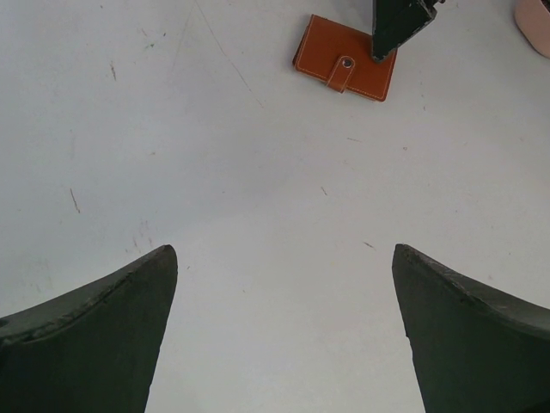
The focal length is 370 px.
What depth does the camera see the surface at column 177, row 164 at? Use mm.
372 mm

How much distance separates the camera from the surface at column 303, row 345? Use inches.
13.5 in

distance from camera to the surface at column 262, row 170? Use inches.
14.9 in

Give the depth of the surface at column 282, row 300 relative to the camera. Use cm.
35.1 cm

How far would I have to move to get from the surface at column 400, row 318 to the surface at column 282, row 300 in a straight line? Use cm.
11.8 cm

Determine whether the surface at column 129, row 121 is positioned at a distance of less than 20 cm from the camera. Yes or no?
No

